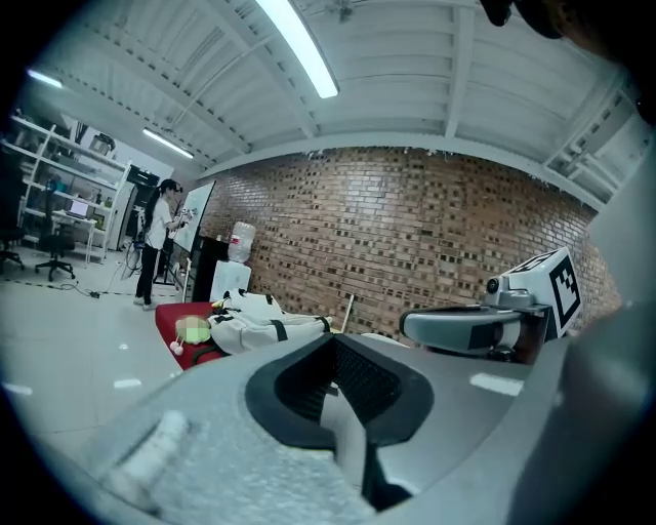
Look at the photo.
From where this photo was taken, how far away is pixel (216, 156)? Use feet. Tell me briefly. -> The z-distance from the camera to pixel (216, 156) is 9.0 feet.
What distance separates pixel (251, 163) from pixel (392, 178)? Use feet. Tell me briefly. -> The vector from pixel (251, 163) to pixel (392, 178) has a length of 7.4 feet.
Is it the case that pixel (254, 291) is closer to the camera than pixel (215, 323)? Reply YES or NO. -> NO.
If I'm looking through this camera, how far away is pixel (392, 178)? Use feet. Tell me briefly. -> Relative to the camera, pixel (392, 178) sits at a depth of 4.3 feet.
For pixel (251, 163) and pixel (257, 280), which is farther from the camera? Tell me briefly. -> Comparing pixel (257, 280) and pixel (251, 163), the more distant object is pixel (251, 163).
